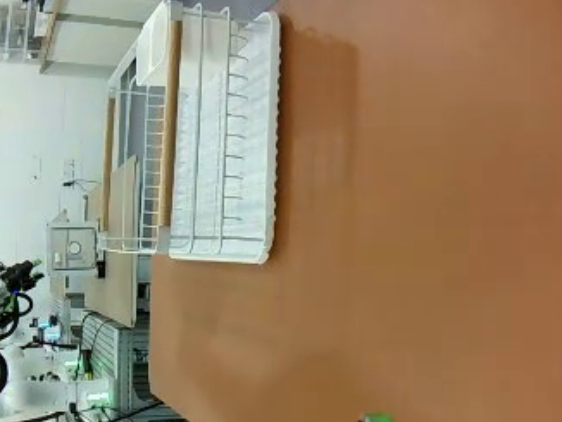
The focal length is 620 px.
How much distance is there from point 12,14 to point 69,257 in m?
1.584

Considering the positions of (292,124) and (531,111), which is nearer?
(531,111)

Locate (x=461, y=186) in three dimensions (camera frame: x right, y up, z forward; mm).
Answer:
(143, 21, 483)

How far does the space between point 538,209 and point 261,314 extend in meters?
0.501

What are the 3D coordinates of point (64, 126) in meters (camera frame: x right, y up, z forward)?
(-1.223, 0.503, 3.411)

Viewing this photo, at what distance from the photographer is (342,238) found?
654mm

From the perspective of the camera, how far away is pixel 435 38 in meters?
0.522

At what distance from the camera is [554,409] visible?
368 mm

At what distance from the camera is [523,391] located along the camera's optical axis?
0.396 m

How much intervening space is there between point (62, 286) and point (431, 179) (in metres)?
2.824

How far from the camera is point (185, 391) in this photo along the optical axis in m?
1.147

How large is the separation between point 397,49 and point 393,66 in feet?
0.055

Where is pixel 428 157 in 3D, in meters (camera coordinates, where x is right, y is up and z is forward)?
(0.126, 0.047, 0.525)

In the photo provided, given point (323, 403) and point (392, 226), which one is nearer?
point (392, 226)

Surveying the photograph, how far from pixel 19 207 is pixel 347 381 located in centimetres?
301.9

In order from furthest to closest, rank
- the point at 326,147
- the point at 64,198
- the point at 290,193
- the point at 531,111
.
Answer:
the point at 64,198 > the point at 290,193 > the point at 326,147 > the point at 531,111

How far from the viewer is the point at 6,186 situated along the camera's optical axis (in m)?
3.208

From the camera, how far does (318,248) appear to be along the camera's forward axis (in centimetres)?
70.1

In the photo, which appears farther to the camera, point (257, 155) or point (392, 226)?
point (257, 155)

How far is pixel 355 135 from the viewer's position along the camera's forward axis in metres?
0.640

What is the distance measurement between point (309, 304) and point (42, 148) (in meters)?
2.990

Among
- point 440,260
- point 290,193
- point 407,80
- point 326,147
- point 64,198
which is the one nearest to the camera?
point 440,260

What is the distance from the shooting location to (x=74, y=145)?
11.232ft
